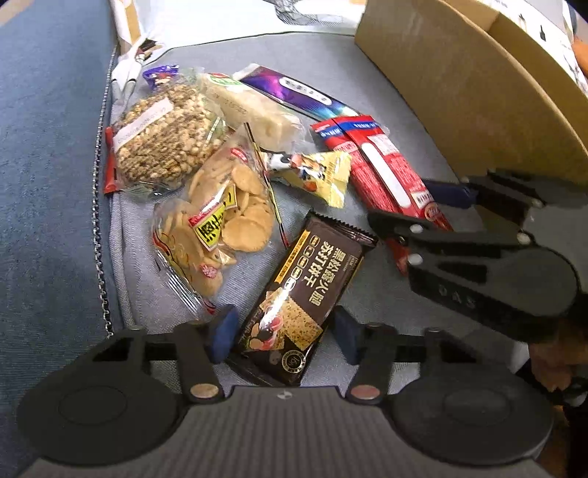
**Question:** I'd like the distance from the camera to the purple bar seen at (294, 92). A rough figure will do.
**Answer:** about 23 cm

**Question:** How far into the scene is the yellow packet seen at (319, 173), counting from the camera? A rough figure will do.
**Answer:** about 17 cm

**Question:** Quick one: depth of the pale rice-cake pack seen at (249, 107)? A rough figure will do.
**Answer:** about 19 cm

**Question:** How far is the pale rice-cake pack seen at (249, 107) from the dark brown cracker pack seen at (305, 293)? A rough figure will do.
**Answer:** about 14 cm

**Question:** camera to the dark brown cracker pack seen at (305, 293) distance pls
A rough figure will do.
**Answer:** about 16 cm

